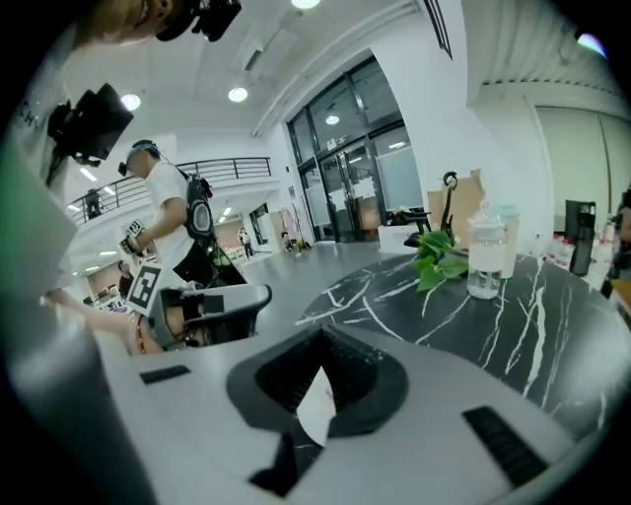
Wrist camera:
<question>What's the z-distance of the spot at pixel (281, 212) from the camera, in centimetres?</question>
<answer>487.5 cm</answer>
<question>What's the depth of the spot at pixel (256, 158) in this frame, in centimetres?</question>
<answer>481.5 cm</answer>
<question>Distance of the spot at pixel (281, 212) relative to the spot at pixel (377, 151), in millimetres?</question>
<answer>3404 mm</answer>
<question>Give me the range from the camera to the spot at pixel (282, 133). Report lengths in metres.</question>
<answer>4.279 m</answer>
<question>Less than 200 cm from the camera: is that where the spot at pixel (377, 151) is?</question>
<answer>no</answer>
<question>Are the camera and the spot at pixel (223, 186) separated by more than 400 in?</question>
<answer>no</answer>
